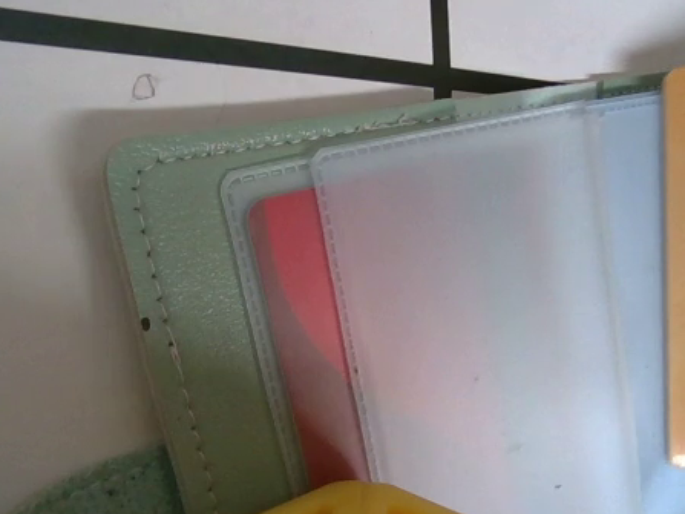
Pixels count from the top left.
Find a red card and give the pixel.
(301, 365)
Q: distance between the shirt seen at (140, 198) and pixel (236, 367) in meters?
Not in this picture.
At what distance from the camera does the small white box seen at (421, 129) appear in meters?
Not found.
